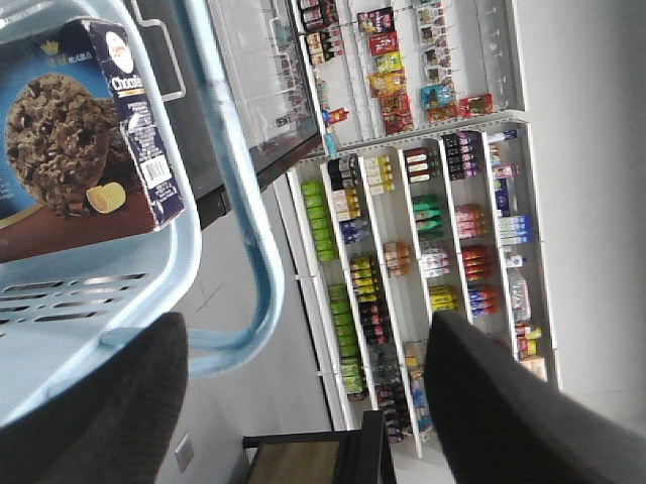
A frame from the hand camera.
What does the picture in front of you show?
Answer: It shows a tilted view of a store with a light blue basket holding a package at the left, shelves stocked with colourful products at the right, and dark gripper fingers at the bottom.
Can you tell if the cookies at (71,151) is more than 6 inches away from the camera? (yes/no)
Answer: Yes.
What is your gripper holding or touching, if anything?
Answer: My gripper doesn't appear to be holding anything.
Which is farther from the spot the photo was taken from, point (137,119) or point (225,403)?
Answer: Point (225,403).
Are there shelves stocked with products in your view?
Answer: Yes, there are.
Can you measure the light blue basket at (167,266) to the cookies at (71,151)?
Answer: 3.5 inches.
